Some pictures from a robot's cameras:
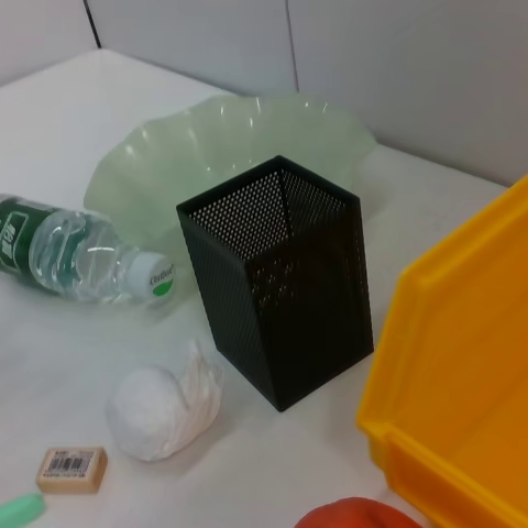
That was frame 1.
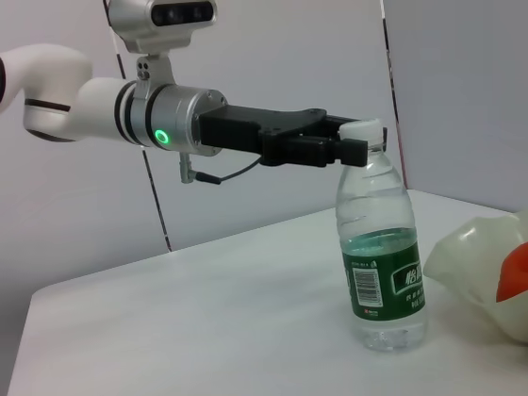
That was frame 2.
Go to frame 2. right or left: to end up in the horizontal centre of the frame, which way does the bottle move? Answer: left
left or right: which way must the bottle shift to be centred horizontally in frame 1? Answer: right
